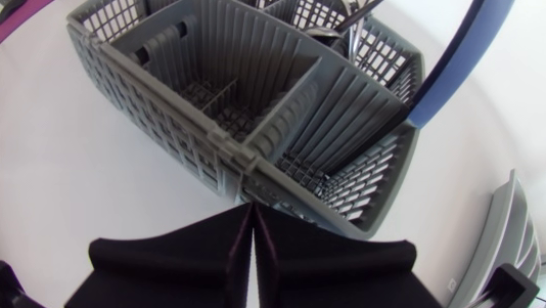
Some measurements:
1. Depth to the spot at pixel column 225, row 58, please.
16 centimetres
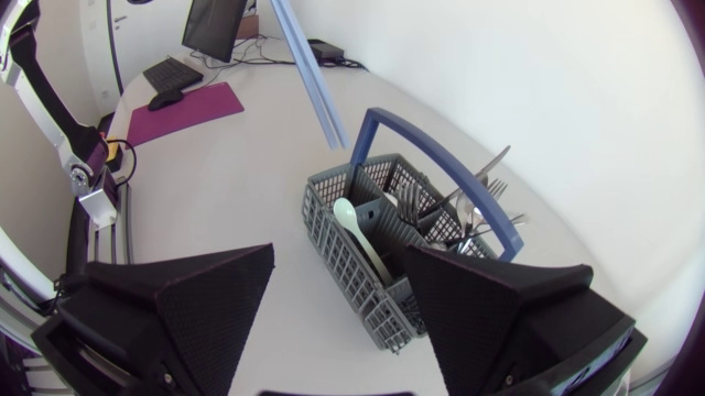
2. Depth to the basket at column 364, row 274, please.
23 centimetres
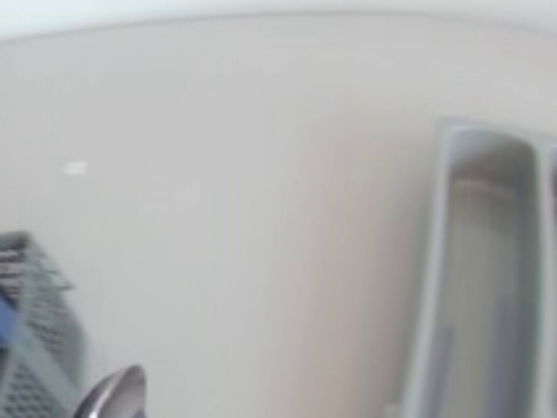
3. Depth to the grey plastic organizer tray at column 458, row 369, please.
39 centimetres
